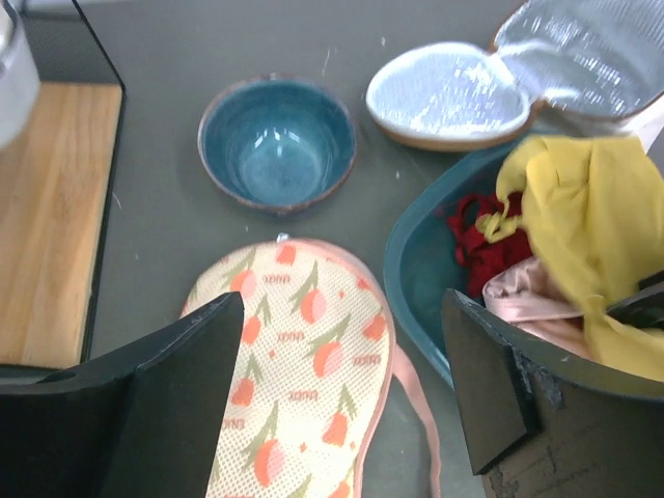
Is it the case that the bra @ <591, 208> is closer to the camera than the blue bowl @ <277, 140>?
yes
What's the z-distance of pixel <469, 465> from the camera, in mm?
346mm
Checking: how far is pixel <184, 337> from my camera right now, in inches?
3.9in
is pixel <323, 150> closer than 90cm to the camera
yes
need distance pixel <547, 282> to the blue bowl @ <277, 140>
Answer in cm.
28.5cm
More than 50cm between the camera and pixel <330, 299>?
no
